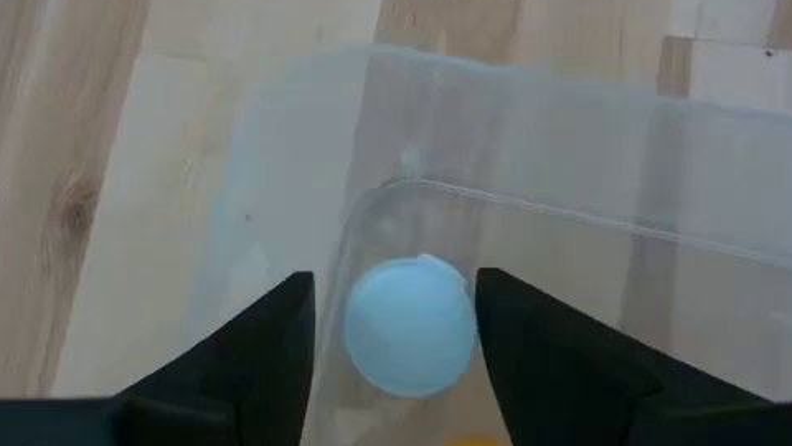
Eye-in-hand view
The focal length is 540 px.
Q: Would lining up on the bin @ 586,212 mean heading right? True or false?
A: True.
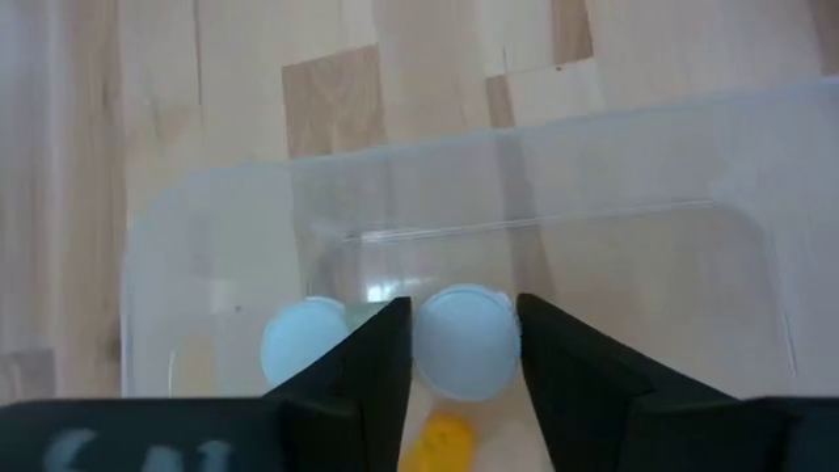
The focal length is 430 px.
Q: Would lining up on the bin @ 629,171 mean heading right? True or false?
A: True.
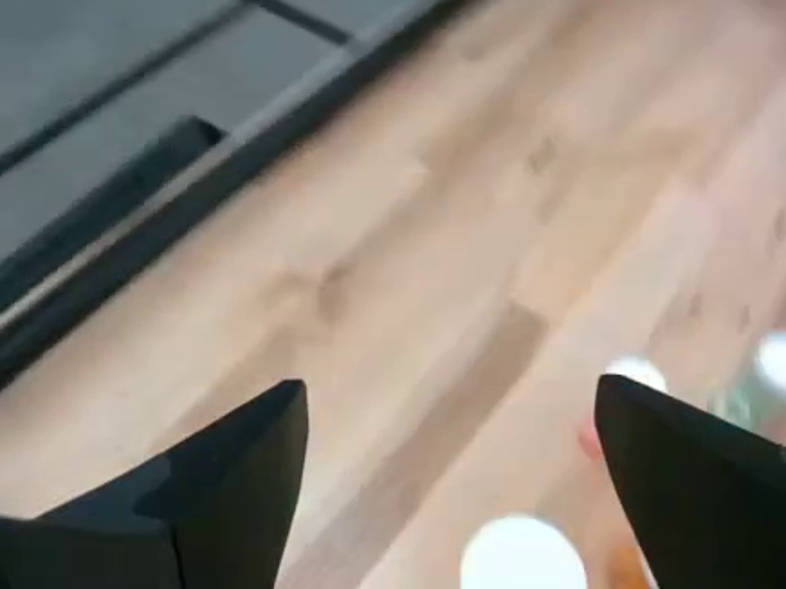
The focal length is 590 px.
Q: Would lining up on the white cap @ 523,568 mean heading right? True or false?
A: True.
